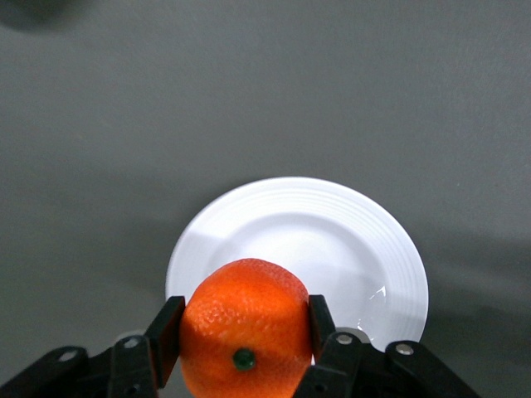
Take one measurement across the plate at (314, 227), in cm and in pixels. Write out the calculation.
Real size ≈ 20.3 cm
Opposite edges: (189, 224), (427, 283)
Size in pixels = √((427 − 189)² + (283 − 224)²) = 245 px
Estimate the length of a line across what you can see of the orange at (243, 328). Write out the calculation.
Real size ≈ 5.6 cm
Opposite edges: (179, 328), (309, 328)
Size in pixels = 309 − 179 = 130 px
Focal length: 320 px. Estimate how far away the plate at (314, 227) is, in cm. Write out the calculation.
Depth = focal length × real size / size in pixels = 320 × 20.3 / 245 = 26.5 cm
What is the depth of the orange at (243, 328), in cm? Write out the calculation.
Depth = focal length × real size / size in pixels = 320 × 5.6 / 130 = 13.8 cm
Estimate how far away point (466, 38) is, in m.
0.248
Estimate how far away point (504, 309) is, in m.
0.294
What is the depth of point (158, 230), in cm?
30.6
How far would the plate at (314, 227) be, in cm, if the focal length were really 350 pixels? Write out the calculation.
Depth = focal length × real size / size in pixels = 350 × 20.3 / 245 = 29.0 cm
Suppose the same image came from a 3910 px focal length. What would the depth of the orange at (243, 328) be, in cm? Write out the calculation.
Depth = focal length × real size / size in pixels = 3910 × 5.6 / 130 = 168.4 cm
